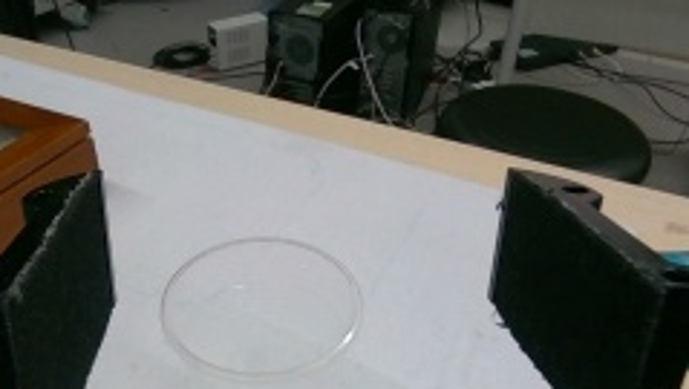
point 508,298-to-point 448,27 depth gap = 95.0 inches.
point 416,203-to-point 445,93 depth gap = 65.3 inches.
point 658,381-to-point 364,350 depth gap = 9.5 inches.
dist point 364,350 to point 508,298 = 8.5 inches.
